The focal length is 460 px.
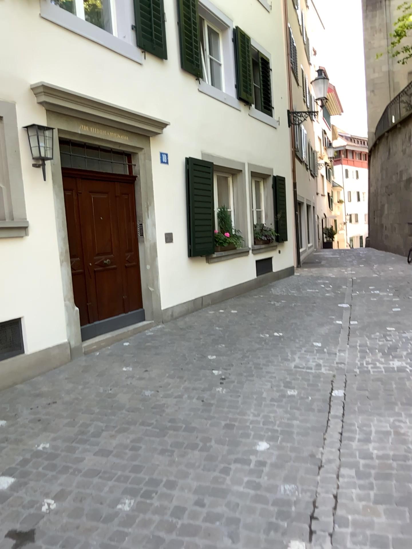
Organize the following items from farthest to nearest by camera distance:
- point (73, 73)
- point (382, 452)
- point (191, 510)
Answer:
point (73, 73), point (382, 452), point (191, 510)

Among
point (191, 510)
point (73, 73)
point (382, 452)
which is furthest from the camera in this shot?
point (73, 73)

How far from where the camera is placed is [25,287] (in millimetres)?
4398

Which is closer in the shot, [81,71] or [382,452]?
[382,452]

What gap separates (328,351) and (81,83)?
3.86 metres

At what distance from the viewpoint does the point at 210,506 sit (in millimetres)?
2377

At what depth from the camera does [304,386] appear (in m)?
3.97

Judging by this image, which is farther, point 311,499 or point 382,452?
point 382,452

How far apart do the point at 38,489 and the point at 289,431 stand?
1636 millimetres

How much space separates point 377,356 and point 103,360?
2.83m

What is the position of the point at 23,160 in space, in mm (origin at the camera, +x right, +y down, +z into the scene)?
(-1741, -1065, 4344)

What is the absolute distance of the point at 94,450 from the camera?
9.71 ft

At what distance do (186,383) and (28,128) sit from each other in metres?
2.85

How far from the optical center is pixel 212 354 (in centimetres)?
493

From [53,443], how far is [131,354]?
194 cm

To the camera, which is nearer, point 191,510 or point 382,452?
point 191,510

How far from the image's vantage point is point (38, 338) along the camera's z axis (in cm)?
452

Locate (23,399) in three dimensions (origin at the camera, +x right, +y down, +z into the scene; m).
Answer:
(-1.54, 1.06, 3.86)

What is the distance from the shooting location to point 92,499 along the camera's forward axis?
96.7 inches

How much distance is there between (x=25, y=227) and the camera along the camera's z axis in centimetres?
436

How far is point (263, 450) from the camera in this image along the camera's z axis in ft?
9.57

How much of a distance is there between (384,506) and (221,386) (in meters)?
1.89

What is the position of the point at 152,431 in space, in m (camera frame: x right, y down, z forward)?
(-0.38, 1.11, 3.21)
